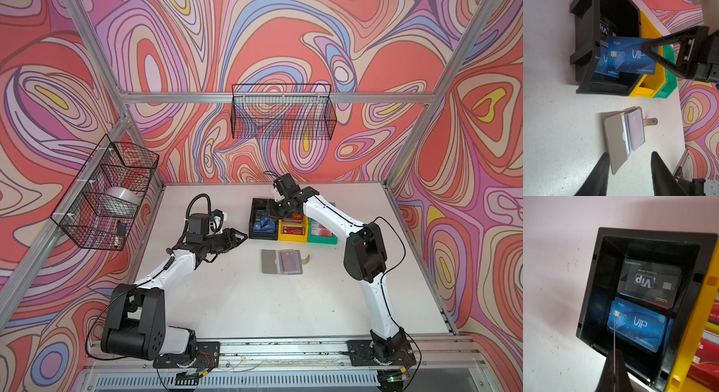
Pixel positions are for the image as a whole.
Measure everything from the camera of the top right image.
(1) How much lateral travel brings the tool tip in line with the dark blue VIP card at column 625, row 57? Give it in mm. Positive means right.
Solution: -6
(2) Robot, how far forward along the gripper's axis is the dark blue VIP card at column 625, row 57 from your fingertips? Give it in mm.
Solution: 134
